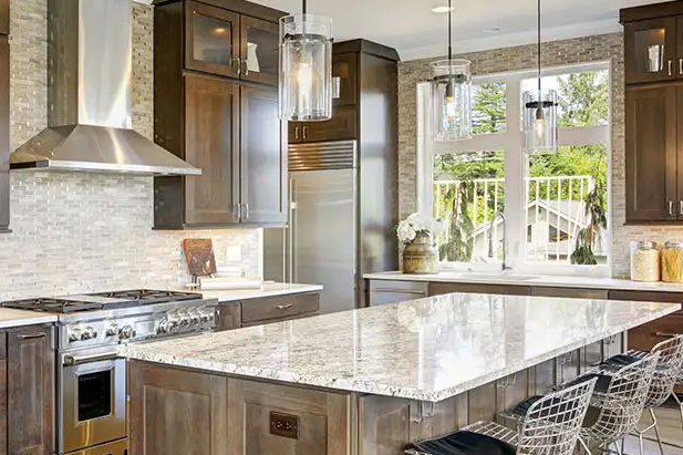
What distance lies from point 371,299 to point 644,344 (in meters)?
2.22

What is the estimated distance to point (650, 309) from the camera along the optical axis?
435 centimetres

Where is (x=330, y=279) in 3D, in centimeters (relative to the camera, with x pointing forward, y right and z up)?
(719, -10, -46)

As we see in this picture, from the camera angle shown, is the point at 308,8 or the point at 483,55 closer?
the point at 308,8

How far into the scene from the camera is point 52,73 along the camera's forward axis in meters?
4.64

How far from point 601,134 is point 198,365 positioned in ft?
16.3

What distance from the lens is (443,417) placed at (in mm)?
3021

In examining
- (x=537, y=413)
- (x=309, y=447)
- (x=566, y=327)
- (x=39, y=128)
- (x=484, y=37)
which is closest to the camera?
(x=309, y=447)

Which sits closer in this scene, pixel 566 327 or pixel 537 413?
pixel 537 413

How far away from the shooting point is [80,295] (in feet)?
15.8

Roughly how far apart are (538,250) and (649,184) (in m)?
1.16

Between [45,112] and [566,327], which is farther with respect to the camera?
[45,112]

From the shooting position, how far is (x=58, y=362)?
404cm

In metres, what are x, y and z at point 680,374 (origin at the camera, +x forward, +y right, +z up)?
(4.08, 1.62, -0.71)

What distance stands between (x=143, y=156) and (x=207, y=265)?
130cm

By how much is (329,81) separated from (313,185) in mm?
4260

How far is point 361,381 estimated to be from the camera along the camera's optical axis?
237 centimetres

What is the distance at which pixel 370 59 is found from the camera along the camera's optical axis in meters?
7.22

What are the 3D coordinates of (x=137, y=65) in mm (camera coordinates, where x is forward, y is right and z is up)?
(5244, -1346, 1069)

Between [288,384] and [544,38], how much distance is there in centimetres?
515

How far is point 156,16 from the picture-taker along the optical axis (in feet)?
17.6

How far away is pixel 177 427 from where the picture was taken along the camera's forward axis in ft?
9.36

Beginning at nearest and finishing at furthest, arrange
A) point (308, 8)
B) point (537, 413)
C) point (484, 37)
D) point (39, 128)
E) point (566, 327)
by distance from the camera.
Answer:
point (537, 413) < point (566, 327) < point (39, 128) < point (308, 8) < point (484, 37)
